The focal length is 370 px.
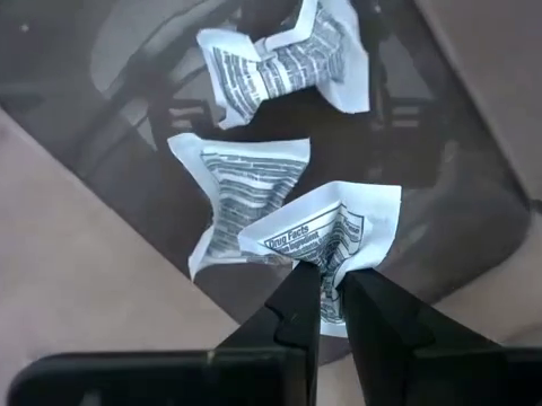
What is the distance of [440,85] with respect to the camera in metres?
0.112

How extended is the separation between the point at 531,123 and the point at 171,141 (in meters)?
0.115

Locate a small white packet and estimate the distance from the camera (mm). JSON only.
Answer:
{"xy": [328, 231], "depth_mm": 95}

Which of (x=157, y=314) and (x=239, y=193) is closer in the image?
(x=239, y=193)

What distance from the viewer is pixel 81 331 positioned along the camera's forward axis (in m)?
0.158

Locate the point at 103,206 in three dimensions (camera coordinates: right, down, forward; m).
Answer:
(-0.059, 0.001, 0.134)

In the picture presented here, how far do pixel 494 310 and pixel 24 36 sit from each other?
0.633 feet

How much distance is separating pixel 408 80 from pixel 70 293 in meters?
0.149

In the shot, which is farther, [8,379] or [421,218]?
[8,379]

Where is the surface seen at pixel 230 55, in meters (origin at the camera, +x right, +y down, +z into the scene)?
(-0.010, -0.037, 0.092)

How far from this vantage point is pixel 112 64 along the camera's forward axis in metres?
0.114

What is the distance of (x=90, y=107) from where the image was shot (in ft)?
0.392

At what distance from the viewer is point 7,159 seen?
128 millimetres

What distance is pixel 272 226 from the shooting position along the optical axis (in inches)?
3.88

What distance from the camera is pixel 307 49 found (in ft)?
0.300

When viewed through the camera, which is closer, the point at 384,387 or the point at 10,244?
the point at 384,387

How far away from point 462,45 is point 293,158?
0.203 ft

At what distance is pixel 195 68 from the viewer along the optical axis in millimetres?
113
